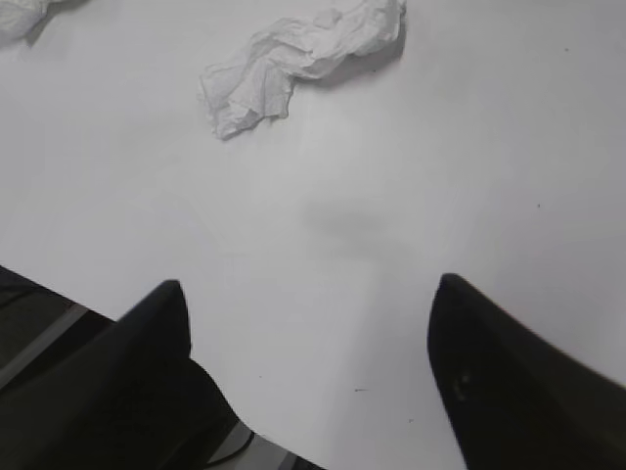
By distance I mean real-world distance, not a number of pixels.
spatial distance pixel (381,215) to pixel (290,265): 6.0 centimeters.
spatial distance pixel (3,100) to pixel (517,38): 30.9 centimeters.
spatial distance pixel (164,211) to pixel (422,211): 15.2 centimeters.
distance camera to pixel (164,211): 29.1 centimeters.
